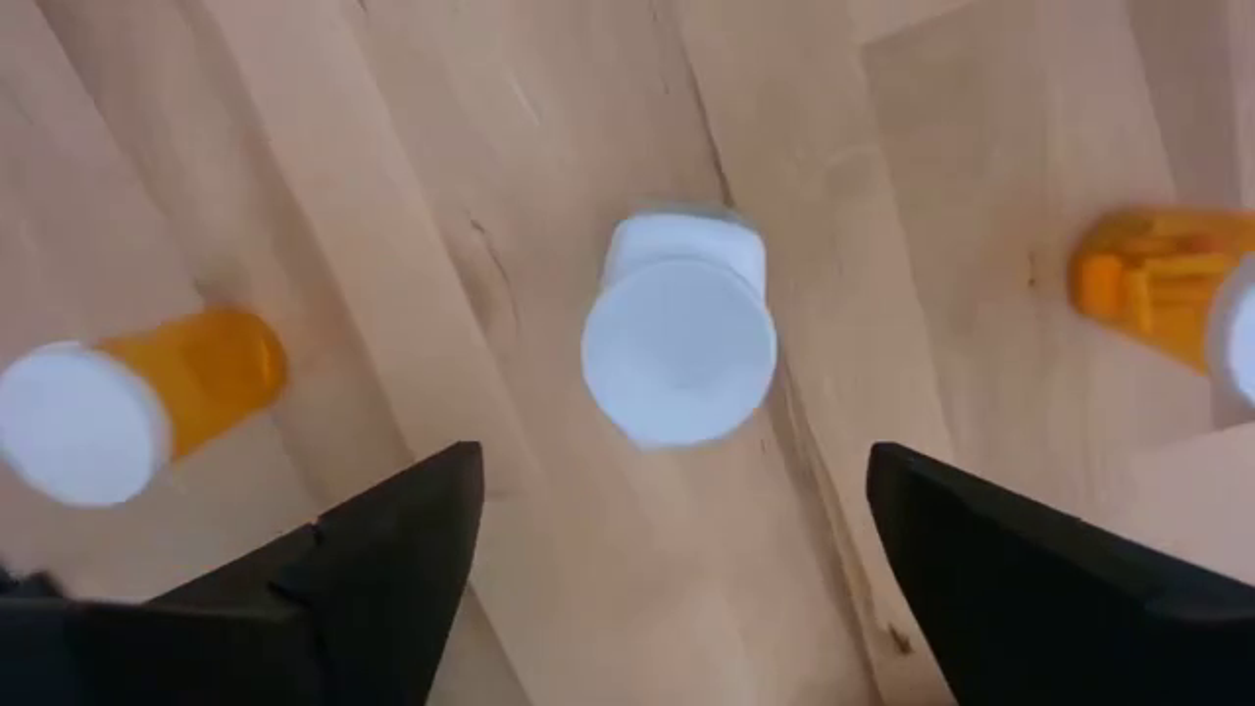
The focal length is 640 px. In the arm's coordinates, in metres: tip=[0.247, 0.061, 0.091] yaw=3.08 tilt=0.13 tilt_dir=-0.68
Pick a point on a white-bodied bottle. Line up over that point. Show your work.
White-bodied bottle: pixel (677, 338)
Spot straight below the gripper: (685, 418)
Gap right in the picture ≈ -0.002 m
Gap up in the picture ≈ 0.017 m
Picture right, in the arm's axes = (cos(yaw), sin(yaw)) = (cos(3.08), sin(3.08)) = (-0.998, 0.062)
Picture up, in the arm's axes = (-sin(yaw), cos(yaw)) = (-0.062, -0.998)
Move = gap right × picture right + gap up × picture up = -0.002 × (-0.998, 0.062) + 0.017 × (-0.062, -0.998) = (0.001, -0.017) m
Goal = tip + move = (0.247, 0.061) + (0.001, -0.017) = (0.248, 0.044) m
Distance to move = √(0.001² + (-0.017)²) = 0.017 m
Lined up before moving (within 0.02 m)? 0.017 < 0.02, so yes
